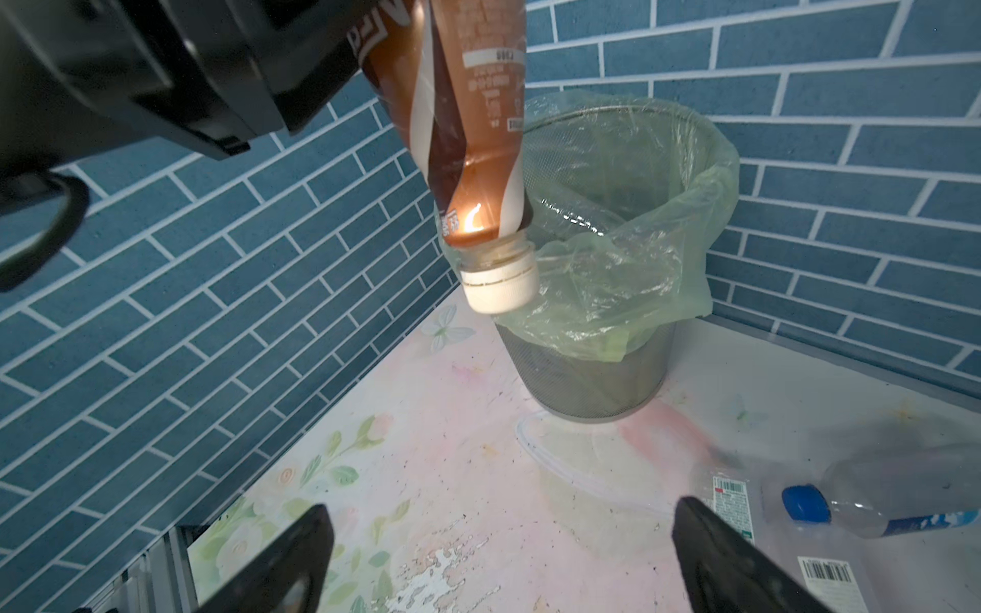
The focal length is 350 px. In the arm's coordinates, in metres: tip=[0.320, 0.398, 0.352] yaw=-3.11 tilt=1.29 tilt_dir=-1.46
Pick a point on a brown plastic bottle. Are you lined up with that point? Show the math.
Brown plastic bottle: pixel (466, 154)
Where the gripper would land, going straight down: below the picture
Offset right in the picture ≈ 0.007 m
Offset up in the picture ≈ 0.086 m
Picture right, in the arm's axes = (cos(yaw), sin(yaw)) = (cos(-3.11), sin(-3.11)) = (-1.000, -0.032)
Picture up, in the arm's axes = (-sin(yaw), cos(yaw)) = (0.032, -1.000)
Move = offset right × picture right + offset up × picture up = 0.007 × (-1.000, -0.032) + 0.086 × (0.032, -1.000) = (-0.004, -0.086) m
New position = tip + move = (0.320, 0.398) + (-0.004, -0.086) = (0.316, 0.312) m
Length of the move = √((-0.004)² + (-0.086)²) = 0.086 m
Lined up (within 0.02 m)? 0.086 ≥ 0.02, so no
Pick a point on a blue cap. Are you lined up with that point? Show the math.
Blue cap: pixel (803, 504)
Where the gripper would land, going straight down: below the picture
Offset right in the picture ≈ 0.212 m
Offset up in the picture ≈ 0.085 m
Picture right, in the arm's axes = (cos(yaw), sin(yaw)) = (cos(-3.11), sin(-3.11)) = (-1.000, -0.032)
Picture up, in the arm's axes = (-sin(yaw), cos(yaw)) = (0.032, -1.000)
Move = offset right × picture right + offset up × picture up = 0.212 × (-1.000, -0.032) + 0.085 × (0.032, -1.000) = (-0.209, -0.092) m
New position = tip + move = (0.320, 0.398) + (-0.209, -0.092) = (0.111, 0.306) m
Length of the move = √((-0.209)² + (-0.092)²) = 0.228 m
Lined up (within 0.02 m)? 0.228 ≥ 0.02, so no
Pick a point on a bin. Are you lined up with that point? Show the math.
Bin: pixel (627, 174)
Where the gripper would land, going straight down: below the picture
Offset right in the picture ≈ 0.138 m
Offset up in the picture ≈ 0.384 m
Picture right, in the arm's axes = (cos(yaw), sin(yaw)) = (cos(-3.11), sin(-3.11)) = (-1.000, -0.032)
Picture up, in the arm's axes = (-sin(yaw), cos(yaw)) = (0.032, -1.000)
Move = offset right × picture right + offset up × picture up = 0.138 × (-1.000, -0.032) + 0.384 × (0.032, -1.000) = (-0.126, -0.388) m
New position = tip + move = (0.320, 0.398) + (-0.126, -0.388) = (0.194, 0.010) m
Length of the move = √((-0.126)² + (-0.388)²) = 0.408 m
Lined up (within 0.02 m)? 0.408 ≥ 0.02, so no
